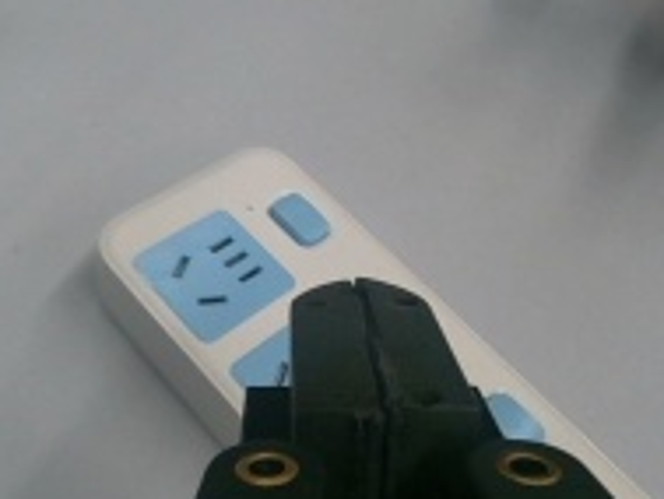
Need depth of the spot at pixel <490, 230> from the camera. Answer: around 28.6 cm
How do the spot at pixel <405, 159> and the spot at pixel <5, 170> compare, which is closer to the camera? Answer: the spot at pixel <5, 170>
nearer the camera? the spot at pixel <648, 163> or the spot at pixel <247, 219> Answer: the spot at pixel <247, 219>
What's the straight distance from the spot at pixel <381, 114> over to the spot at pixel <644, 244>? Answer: around 11.3 cm
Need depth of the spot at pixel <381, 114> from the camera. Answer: around 31.0 cm
